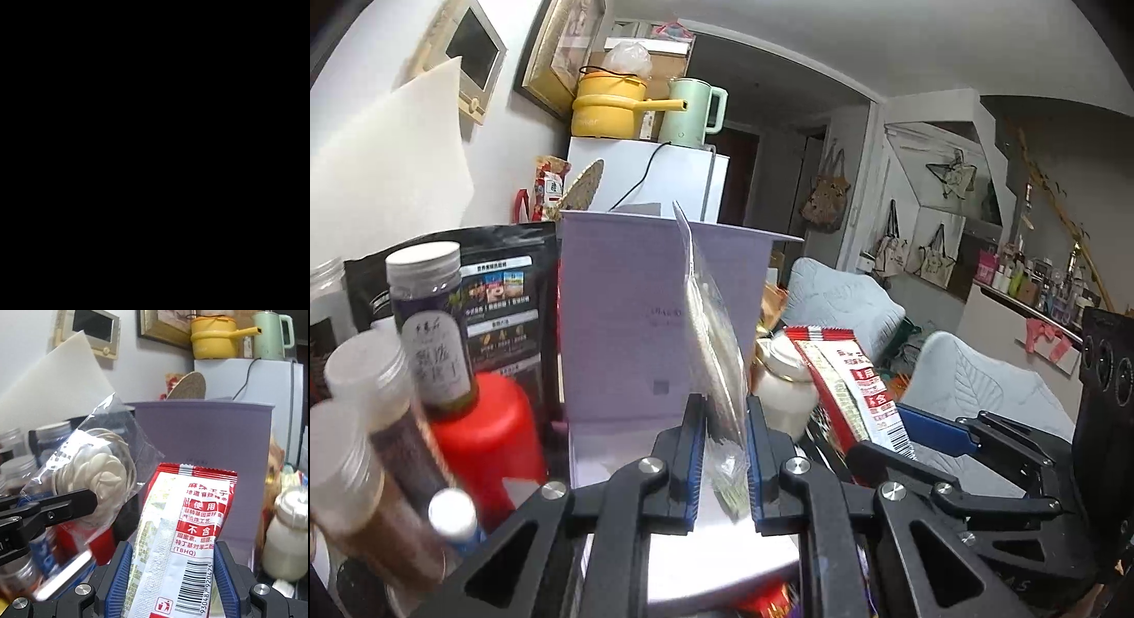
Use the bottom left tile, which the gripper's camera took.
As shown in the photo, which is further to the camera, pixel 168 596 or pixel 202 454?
pixel 202 454

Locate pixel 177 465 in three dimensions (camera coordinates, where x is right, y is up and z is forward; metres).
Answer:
(0.017, -0.001, 0.158)

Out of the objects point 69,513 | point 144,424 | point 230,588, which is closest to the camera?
point 230,588

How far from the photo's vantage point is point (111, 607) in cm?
7.0

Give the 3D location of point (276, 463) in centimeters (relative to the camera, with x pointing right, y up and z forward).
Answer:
(18.7, 0.4, 30.2)

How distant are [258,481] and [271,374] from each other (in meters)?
0.735

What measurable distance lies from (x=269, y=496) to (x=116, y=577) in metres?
0.318

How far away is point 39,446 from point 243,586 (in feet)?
1.101

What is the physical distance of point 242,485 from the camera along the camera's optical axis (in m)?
0.327

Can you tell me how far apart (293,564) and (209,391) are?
0.867 meters

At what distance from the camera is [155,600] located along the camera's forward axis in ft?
0.305

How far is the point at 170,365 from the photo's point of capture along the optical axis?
0.957m

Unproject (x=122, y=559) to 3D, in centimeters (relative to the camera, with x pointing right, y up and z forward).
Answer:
(-1.6, -4.5, 9.7)

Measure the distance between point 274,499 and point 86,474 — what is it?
307 mm

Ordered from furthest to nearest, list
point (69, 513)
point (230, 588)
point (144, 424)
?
point (144, 424)
point (69, 513)
point (230, 588)

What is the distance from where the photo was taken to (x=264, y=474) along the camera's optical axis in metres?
0.308

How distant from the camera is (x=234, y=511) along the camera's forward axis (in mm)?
342

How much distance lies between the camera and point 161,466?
0.162m

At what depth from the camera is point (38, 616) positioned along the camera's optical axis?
59 mm

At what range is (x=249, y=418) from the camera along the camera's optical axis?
0.298 m

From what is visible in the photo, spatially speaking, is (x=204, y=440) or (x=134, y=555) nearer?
(x=134, y=555)

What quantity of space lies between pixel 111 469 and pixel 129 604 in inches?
4.14

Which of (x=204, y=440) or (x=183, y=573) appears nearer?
(x=183, y=573)
